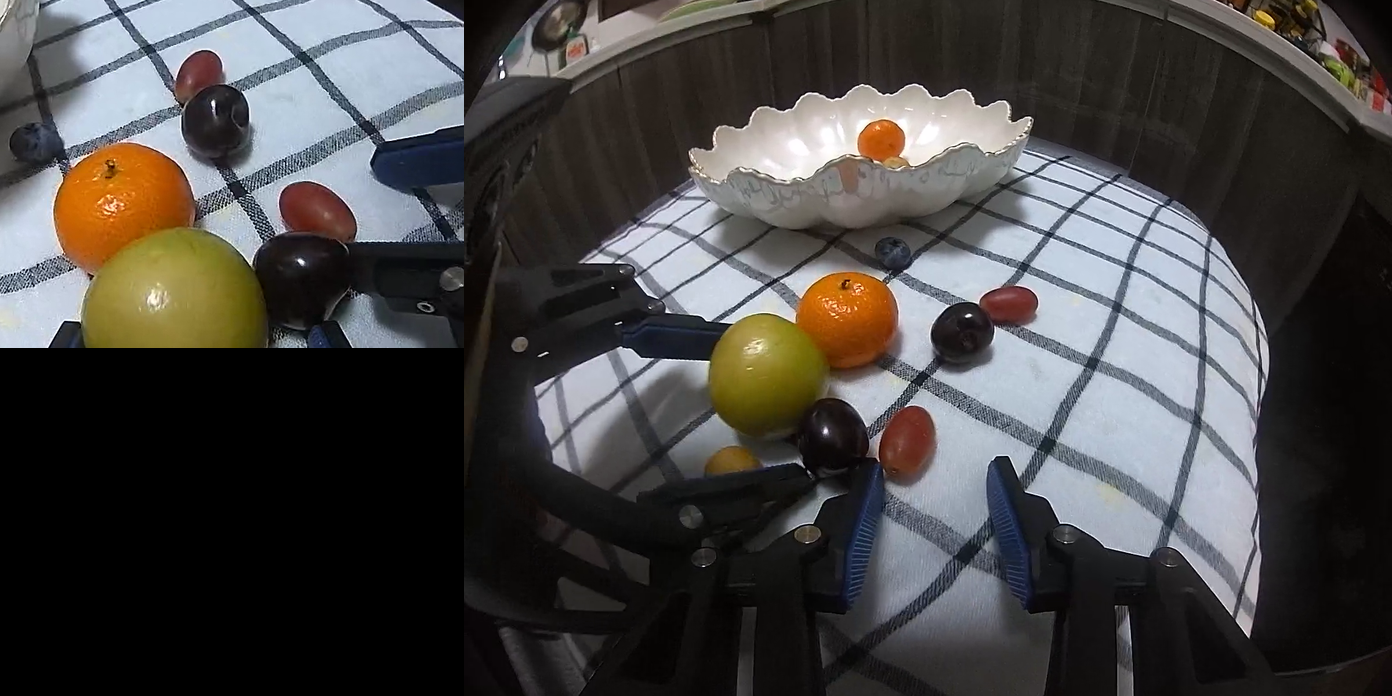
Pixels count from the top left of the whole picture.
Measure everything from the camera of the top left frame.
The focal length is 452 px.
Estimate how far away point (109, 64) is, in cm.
22.2
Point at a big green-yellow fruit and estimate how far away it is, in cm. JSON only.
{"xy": [175, 319], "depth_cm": 9.9}
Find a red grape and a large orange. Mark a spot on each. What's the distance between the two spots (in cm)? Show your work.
Red grape: pixel (316, 211), depth ≈ 13.7 cm
Large orange: pixel (123, 206), depth ≈ 12.8 cm
Gap across the image ≈ 5.8 cm
Depth gap = 13.7 - 12.8 = 0.9 cm
Distance = √(gap across the image² + depth gap²) = √(5.8² + 0.9²) = 5.9 cm
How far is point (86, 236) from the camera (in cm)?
12.8
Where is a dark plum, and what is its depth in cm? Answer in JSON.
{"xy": [302, 278], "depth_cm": 11.4}
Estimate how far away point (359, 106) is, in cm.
17.9
